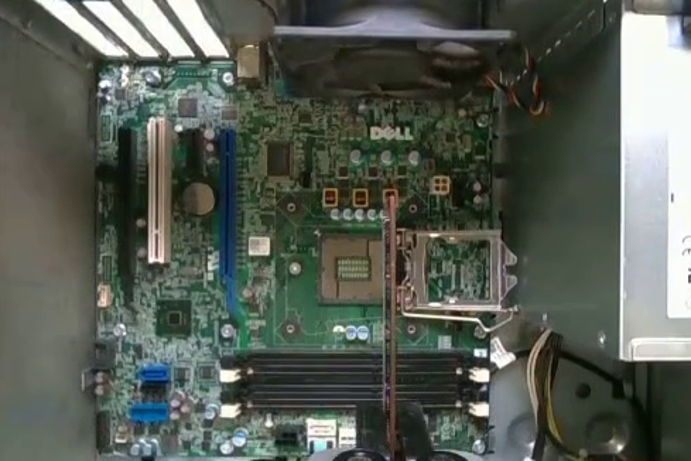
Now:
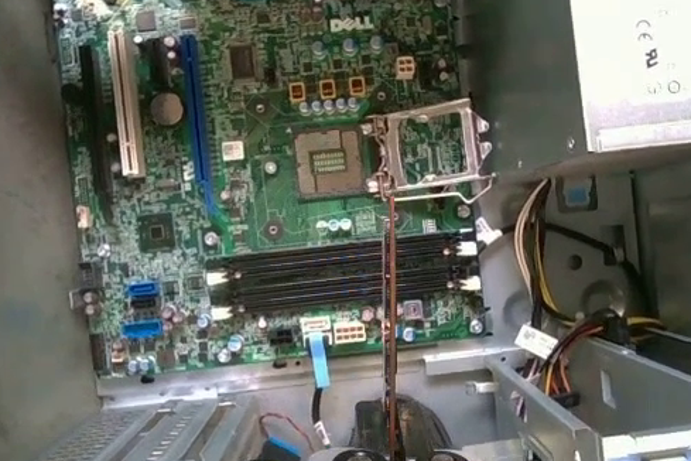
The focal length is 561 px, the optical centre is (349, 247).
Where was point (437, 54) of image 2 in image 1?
[472, 173]
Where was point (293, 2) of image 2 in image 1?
[336, 104]
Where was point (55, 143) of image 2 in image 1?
[85, 221]
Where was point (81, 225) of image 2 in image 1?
[100, 303]
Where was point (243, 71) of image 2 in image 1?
[279, 169]
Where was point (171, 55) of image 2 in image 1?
[209, 147]
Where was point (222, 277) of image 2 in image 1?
[234, 375]
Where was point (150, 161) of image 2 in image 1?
[176, 247]
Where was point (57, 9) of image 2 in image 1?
[101, 86]
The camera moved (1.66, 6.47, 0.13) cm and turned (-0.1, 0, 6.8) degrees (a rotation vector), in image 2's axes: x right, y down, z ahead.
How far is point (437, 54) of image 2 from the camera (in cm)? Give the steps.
In image 1: (472, 173)
Lens distortion: small
Without the rotation = (472, 173) rotated by (0.1, 0, -6.8) degrees = (462, 158)
Parallax in y = 158 - 54 = 104 px
Pixels from centre = 158 - 247 = -89 px
Depth = (focal length · move down - pixels from centre · move ahead) / parallax = (561 · 6.47 - (-89) · 0.13) / 104 = (3629.67 - (-11.57)) / 104 = 3641.24 / 104 = 35.0 cm
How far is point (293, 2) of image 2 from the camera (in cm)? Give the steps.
In image 1: (336, 104)
Lens distortion: small
Without the rotation = (336, 104) rotated by (0.1, 0, -6.8) degrees = (319, 106)
Parallax in y = 106 - 2 = 104 px
Pixels from centre = 106 - 247 = -141 px
Depth = (focal length · move down - pixels from centre · move ahead) / parallax = (561 · 6.47 - (-141) · 0.13) / 104 = (3629.67 - (-18.33)) / 104 = 3648 / 104 = 35.1 cm
